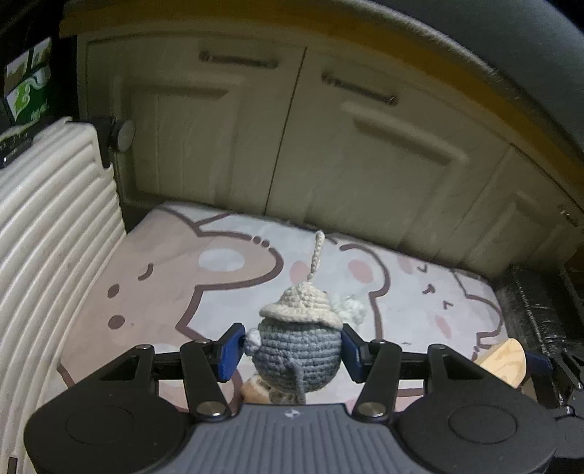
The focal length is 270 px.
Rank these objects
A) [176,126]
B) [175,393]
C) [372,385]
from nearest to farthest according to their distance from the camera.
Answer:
1. [372,385]
2. [175,393]
3. [176,126]

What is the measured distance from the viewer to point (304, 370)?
0.13m

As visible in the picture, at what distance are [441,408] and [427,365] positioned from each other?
0.03 metres

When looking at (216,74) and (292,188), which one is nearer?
(216,74)

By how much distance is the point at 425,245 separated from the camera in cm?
51.3

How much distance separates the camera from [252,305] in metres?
0.35

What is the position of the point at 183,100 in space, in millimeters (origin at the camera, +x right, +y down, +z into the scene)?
(-174, -258, 314)

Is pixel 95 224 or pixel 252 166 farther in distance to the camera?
pixel 252 166

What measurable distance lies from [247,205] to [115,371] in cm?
40.9

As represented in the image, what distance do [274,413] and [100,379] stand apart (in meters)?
0.06

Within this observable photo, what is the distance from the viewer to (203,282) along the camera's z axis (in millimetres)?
356

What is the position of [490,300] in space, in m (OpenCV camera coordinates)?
(0.425, 0.046, 0.538)

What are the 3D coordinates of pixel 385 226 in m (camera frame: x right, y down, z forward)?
(0.147, -0.096, 0.483)

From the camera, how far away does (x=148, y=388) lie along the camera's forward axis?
7.1cm

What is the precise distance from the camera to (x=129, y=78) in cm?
26.9

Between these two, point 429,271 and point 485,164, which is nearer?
point 485,164

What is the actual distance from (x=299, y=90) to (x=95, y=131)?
269 millimetres

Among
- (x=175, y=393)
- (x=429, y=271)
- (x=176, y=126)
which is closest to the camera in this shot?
(x=175, y=393)

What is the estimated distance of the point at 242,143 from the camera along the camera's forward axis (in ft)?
1.22

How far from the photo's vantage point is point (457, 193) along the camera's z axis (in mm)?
422

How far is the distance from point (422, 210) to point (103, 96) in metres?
0.58

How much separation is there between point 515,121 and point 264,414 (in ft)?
1.64

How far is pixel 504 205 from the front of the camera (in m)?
0.43
